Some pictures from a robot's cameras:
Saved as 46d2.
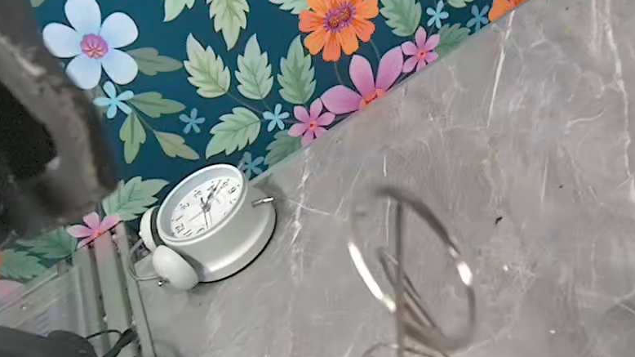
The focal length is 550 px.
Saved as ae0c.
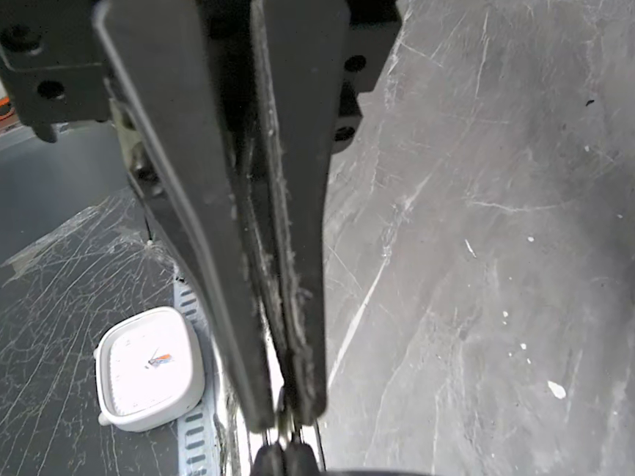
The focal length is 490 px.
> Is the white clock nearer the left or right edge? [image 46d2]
left
